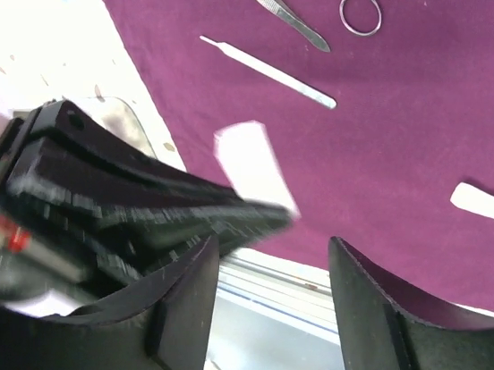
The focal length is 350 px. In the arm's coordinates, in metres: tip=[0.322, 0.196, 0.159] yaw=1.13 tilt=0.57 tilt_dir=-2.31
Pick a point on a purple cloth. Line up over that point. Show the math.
Purple cloth: pixel (445, 96)
Where the gripper would land: (384, 108)
Gap right in the picture ≈ 0.036 m
Gap up in the picture ≈ 0.018 m
Picture right, in the arm's axes = (cos(yaw), sin(yaw)) = (cos(1.13), sin(1.13)) = (0.427, 0.904)
Picture up, in the arm's axes = (-sin(yaw), cos(yaw)) = (-0.904, 0.427)
Move = gap right × picture right + gap up × picture up = 0.036 × (0.427, 0.904) + 0.018 × (-0.904, 0.427) = (-0.001, 0.040) m
New position = tip + move = (0.322, 0.196) + (-0.001, 0.040) = (0.321, 0.236) m
Length of the move = √((-0.001)² + 0.040²) = 0.040 m
Lined up already (within 0.02 m)? 0.040 ≥ 0.02, so no
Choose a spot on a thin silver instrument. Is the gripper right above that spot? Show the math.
Thin silver instrument: pixel (228, 49)
Where the gripper would land: (384, 108)
Gap right in the picture ≈ -0.130 m
Gap up in the picture ≈ 0.018 m
Picture right, in the arm's axes = (cos(yaw), sin(yaw)) = (cos(1.13), sin(1.13)) = (0.427, 0.904)
Picture up, in the arm's axes = (-sin(yaw), cos(yaw)) = (-0.904, 0.427)
Move = gap right × picture right + gap up × picture up = -0.130 × (0.427, 0.904) + 0.018 × (-0.904, 0.427) = (-0.072, -0.110) m
New position = tip + move = (0.322, 0.196) + (-0.072, -0.110) = (0.250, 0.086) m
Length of the move = √((-0.072)² + (-0.110)²) = 0.131 m
Lined up (within 0.02 m)? 0.131 ≥ 0.02, so no
